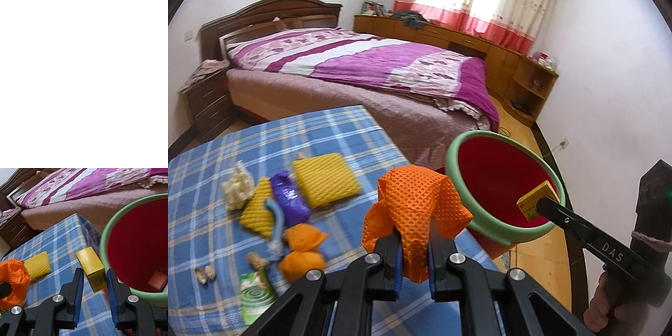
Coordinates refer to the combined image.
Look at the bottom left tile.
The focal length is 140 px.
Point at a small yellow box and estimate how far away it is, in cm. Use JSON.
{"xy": [92, 269], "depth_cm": 11.1}
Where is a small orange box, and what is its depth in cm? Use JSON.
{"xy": [157, 280], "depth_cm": 35.9}
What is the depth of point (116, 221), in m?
0.30
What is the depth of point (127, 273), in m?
0.33
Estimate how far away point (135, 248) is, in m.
0.35
